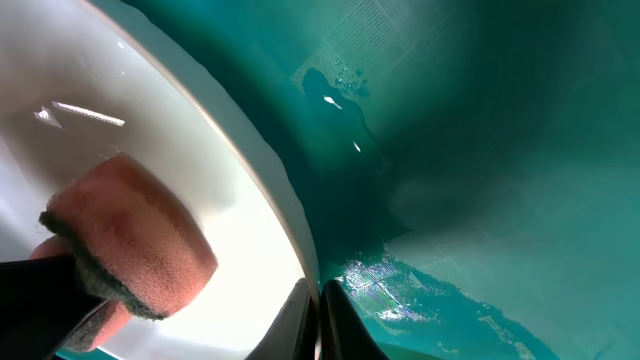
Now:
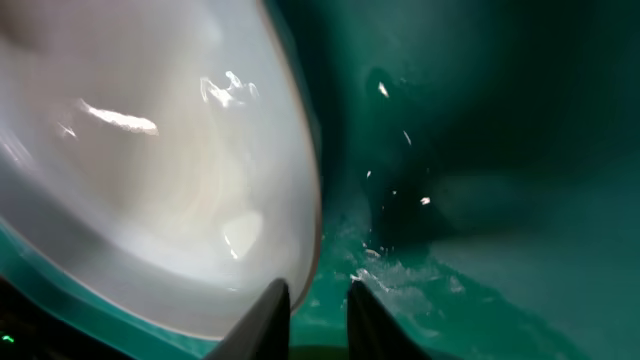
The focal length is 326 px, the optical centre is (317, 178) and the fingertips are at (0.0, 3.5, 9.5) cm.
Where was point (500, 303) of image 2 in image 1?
[457, 297]
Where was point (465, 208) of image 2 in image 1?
[411, 204]
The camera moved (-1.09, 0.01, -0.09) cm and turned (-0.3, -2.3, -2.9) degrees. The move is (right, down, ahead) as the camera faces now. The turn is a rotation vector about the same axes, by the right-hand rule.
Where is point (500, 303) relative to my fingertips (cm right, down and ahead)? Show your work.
Match in image 1: (457, 297)
Lens distortion: small
With the camera's turn undone = (457, 297) rotated by (0.3, 2.3, 2.9) degrees = (466, 305)
Disparity in x = 466 − 500 = -34 px
Pixels from centre = 466 − 317 = 149 px
Depth = (focal length × move right − pixels from centre × move ahead) ÷ disparity = (326 × (-1.09) − 149 × (-0.09)) ÷ (-34) = (-355.34 − (-13.41)) ÷ (-34) = -341.93 ÷ (-34) = 10.1 cm
Right of the camera = (x − centre x) × depth ÷ focal length = (500 − 317) × 10.1 ÷ 326 = 5.7 cm
Down from the camera = (y − centre y) × depth ÷ focal length = (303 − 178) × 10.1 ÷ 326 = 3.9 cm
From the fingertips = (right, down, depth) − fingertips = (5.7, 3.9, 10.1) − (0.0, 3.5, 9.5) = (5.7, 0.4, 0.6) cm
Between the fingers? no
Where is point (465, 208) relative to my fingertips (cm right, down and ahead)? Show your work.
Match in image 1: (411, 204)
Lens distortion: small
With the camera's turn undone = (411, 204) rotated by (0.3, 2.3, 2.9) degrees = (424, 208)
Disparity in x = 424 − 465 = -41 px
Pixels from centre = 424 − 317 = 107 px
Depth = (focal length × move right − pixels from centre × move ahead) ÷ disparity = (326 × (-1.09) − 107 × (-0.09)) ÷ (-41) = (-355.34 − (-9.63)) ÷ (-41) = -345.71 ÷ (-41) = 8.4 cm
Right of the camera = (x − centre x) × depth ÷ focal length = (465 − 317) × 8.4 ÷ 326 = 3.8 cm
Down from the camera = (y − centre y) × depth ÷ focal length = (208 − 178) × 8.4 ÷ 326 = 0.8 cm
From the fingertips = (right, down, depth) − fingertips = (3.8, 0.8, 8.4) − (0.0, 3.5, 9.5) = (3.8, -2.7, -1.1) cm
Between the fingers? no
